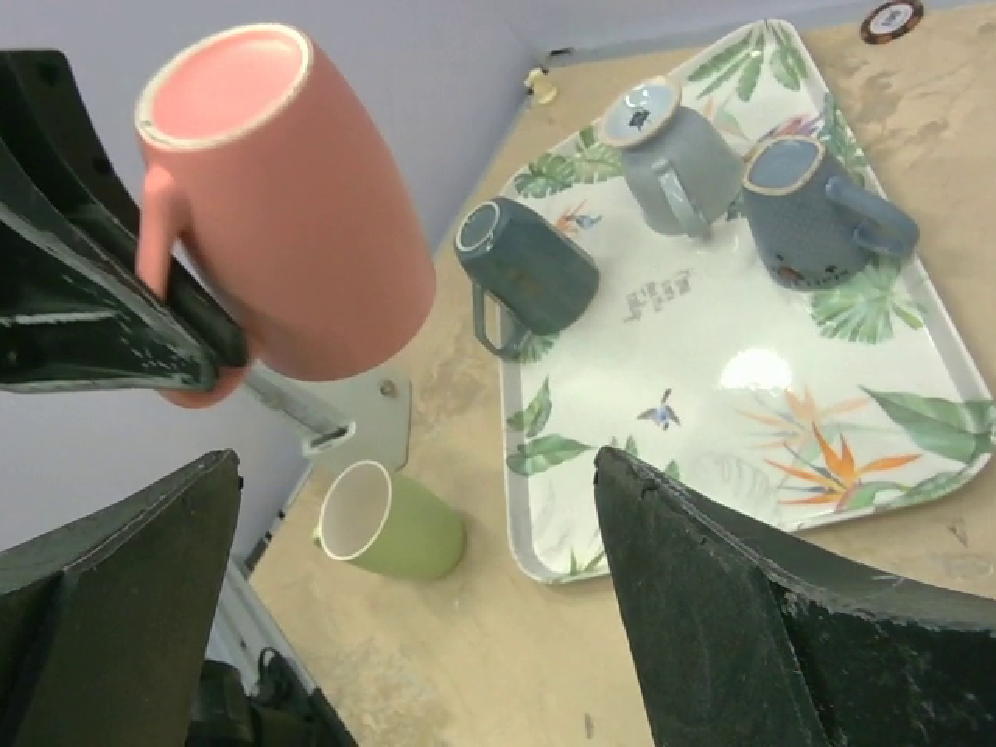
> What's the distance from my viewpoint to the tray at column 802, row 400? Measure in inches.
16.6 inches
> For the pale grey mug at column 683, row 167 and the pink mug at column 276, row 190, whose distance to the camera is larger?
the pale grey mug
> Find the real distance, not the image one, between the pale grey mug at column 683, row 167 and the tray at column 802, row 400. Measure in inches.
7.5 inches
